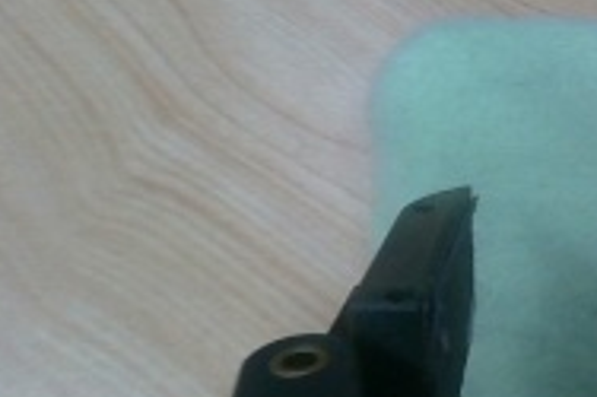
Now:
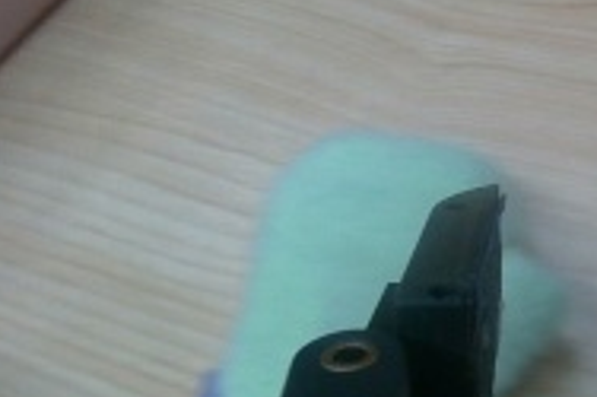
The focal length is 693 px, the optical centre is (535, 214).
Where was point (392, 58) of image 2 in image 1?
[80, 144]
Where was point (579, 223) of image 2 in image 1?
out of view
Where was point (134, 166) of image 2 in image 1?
out of view
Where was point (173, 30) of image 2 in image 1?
out of view
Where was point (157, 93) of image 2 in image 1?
out of view
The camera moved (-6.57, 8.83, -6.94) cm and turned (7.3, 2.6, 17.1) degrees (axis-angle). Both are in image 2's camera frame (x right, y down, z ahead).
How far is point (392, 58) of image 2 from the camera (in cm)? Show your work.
Match in image 1: (80, 144)
Lens distortion: small
Without the rotation = (80, 144) rotated by (-7.3, -2.6, -17.1) degrees = (43, 377)
Shift in x = 43 - 392 = -349 px
Pixels from centre = 43 - 535 = -492 px
Depth = (focal length * move right - pixels from centre * move ahead) / shift = (693 * (-6.57) - (-492) * (-6.94)) / (-349) = (-4553.01 - 3414.48) / (-349) = -7967.49 / (-349) = 22.8 cm
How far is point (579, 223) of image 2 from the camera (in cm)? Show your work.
Match in image 1: out of view, so can't triangulate
Depth by eye ~ 18.7 cm
